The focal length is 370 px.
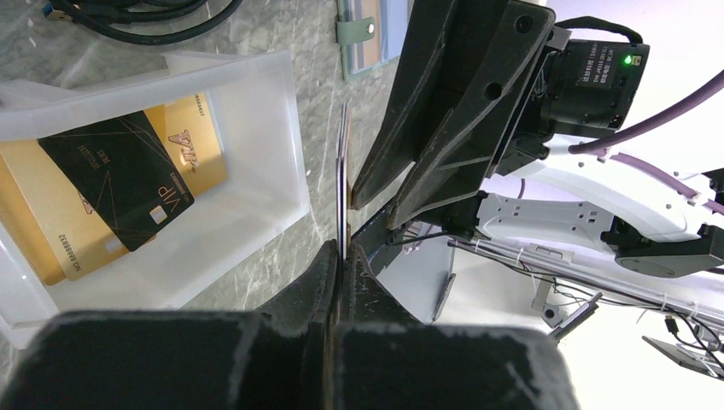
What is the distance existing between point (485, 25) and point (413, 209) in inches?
3.98

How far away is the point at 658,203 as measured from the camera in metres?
0.34

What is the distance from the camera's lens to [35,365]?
31 millimetres

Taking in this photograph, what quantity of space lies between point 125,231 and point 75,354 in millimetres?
232

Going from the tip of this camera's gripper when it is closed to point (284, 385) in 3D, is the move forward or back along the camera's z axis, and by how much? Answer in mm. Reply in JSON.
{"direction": "back", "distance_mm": 100}

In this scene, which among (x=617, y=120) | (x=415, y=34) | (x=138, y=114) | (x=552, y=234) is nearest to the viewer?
(x=415, y=34)

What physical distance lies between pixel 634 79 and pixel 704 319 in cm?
83.6

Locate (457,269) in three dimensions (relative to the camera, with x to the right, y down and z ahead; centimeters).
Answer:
(31.9, 20.6, 122.1)

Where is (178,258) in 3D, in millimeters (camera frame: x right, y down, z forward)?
(-115, 32, 231)

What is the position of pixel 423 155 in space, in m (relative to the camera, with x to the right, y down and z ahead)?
(0.029, -0.024, 0.174)

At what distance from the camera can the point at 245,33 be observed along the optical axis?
0.29 meters

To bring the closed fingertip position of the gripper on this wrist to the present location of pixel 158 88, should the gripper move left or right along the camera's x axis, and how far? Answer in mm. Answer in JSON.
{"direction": "left", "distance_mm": 87}

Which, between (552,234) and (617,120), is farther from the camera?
(552,234)

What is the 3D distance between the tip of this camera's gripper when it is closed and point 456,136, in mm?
77

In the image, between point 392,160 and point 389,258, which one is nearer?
point 392,160

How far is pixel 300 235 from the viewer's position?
1.400ft

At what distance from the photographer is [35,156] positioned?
182 millimetres

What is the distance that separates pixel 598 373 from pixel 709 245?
797 mm

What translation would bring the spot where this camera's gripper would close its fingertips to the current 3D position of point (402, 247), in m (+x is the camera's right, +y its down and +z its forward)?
(0.086, 0.059, 0.562)

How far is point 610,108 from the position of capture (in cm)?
23.9

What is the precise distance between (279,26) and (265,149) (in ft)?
0.42

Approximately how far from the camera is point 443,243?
3.198ft

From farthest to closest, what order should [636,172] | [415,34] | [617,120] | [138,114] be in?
[636,172], [617,120], [138,114], [415,34]

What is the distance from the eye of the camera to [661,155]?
0.69 meters

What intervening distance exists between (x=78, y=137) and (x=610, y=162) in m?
0.40

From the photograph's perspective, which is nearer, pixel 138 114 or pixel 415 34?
pixel 415 34

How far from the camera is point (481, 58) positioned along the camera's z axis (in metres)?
0.19
